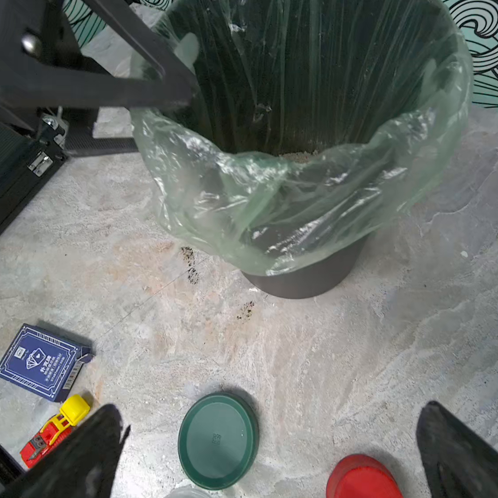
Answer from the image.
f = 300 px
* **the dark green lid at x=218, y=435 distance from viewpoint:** 310 mm
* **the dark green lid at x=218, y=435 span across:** 83 mm
